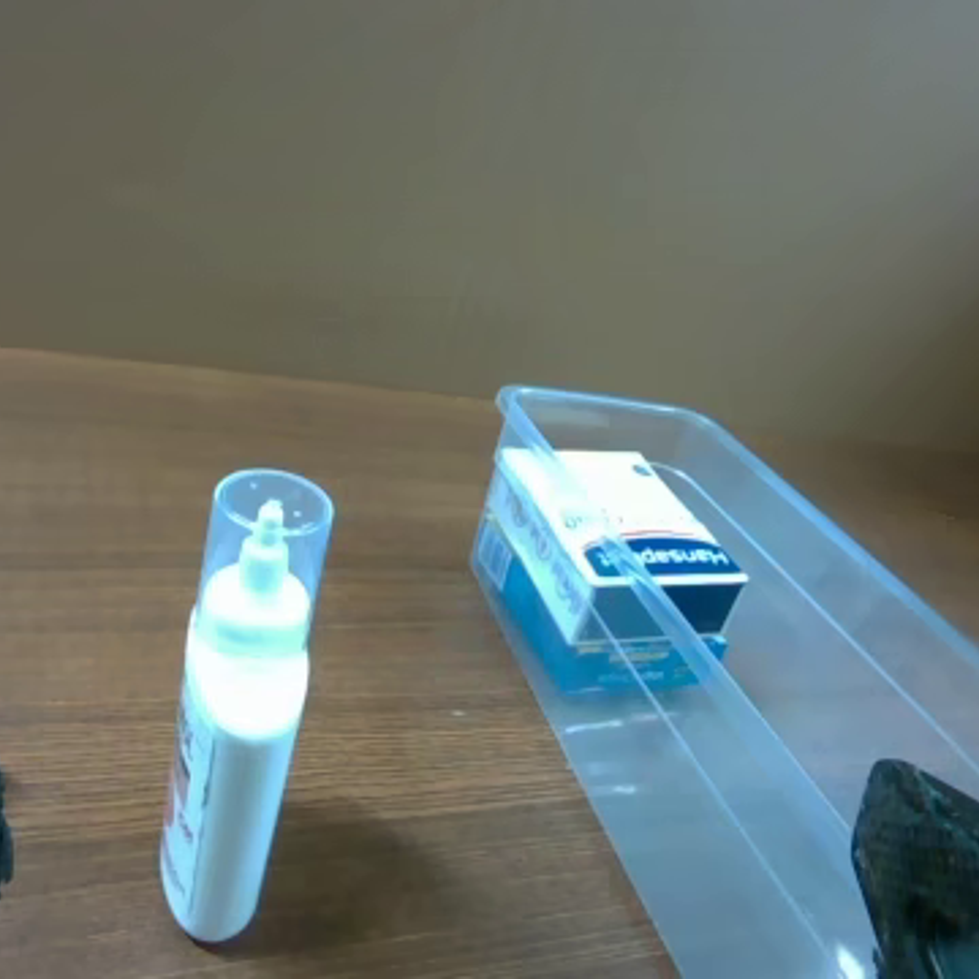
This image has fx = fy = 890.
**Question:** If the gripper swept sideways toward the bottle seen at (246, 670), which of its sides, left or right, would the gripper reach first, as seen from the camera?
A) left B) right
**Answer:** B)

**Question:** Quick one, camera's view: which side of the bottle seen at (246, 670) is closer to the gripper, left or right?
A) left B) right
**Answer:** B)

